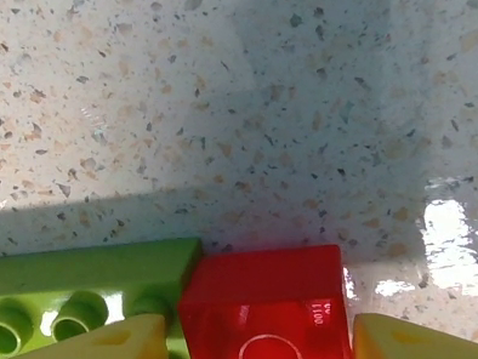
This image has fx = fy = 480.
**Question:** How far to the side of the end effector does the green brick seen at 44,301 lie, in inches?
**Answer:** 1.8 inches left

**Question:** depth from camera for the green brick seen at 44,301
(Unit: inches)
**Answer:** 4.0 inches

**Question:** How far off is the red brick seen at 268,331 from the hand's fingertips, in inches?
**Answer:** 0.1 inches

